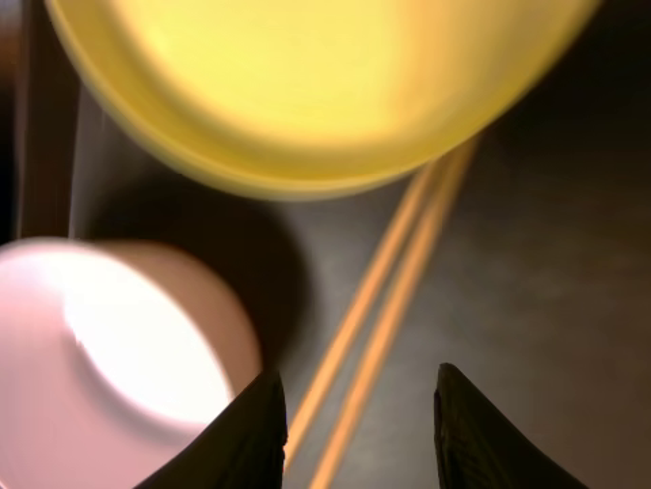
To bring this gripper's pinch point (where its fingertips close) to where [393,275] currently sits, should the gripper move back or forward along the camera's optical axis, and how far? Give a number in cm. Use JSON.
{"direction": "forward", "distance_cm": 7.3}

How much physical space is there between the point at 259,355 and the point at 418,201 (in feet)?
0.307

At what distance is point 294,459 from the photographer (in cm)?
19.9

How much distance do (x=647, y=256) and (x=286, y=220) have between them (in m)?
0.130

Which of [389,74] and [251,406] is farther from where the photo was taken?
[389,74]

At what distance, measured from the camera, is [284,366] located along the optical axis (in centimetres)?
19.0

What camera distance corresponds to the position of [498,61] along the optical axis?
137 millimetres

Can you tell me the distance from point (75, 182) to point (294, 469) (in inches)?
6.28

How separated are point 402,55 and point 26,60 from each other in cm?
15.8

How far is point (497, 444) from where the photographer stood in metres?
0.060

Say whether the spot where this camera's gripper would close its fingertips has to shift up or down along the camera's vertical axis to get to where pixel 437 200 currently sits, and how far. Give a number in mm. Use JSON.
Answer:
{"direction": "up", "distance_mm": 50}

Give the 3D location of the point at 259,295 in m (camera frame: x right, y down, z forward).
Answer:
(-0.027, 0.021, 0.185)

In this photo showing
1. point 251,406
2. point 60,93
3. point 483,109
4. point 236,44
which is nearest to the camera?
point 251,406

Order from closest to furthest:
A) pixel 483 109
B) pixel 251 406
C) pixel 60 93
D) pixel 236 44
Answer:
pixel 251 406 < pixel 483 109 < pixel 236 44 < pixel 60 93

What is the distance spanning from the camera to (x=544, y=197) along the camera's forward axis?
0.148m

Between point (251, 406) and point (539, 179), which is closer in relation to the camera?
point (251, 406)

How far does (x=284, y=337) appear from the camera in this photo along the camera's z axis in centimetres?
18.6

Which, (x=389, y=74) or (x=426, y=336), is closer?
(x=389, y=74)

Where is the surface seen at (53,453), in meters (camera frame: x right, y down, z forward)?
(-0.113, 0.087, 0.189)

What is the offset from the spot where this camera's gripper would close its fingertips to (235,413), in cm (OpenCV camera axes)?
(-2.0, -0.7, -2.2)

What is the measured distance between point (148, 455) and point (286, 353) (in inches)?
3.30

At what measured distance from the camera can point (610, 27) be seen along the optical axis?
13.2 centimetres

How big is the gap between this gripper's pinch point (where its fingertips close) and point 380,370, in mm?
87

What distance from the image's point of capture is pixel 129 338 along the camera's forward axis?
19.3cm

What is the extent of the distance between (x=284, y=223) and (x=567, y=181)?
10.4 centimetres

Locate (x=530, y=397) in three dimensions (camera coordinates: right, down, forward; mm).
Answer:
(80, 59, 165)

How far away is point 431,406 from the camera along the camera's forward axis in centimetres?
17.7
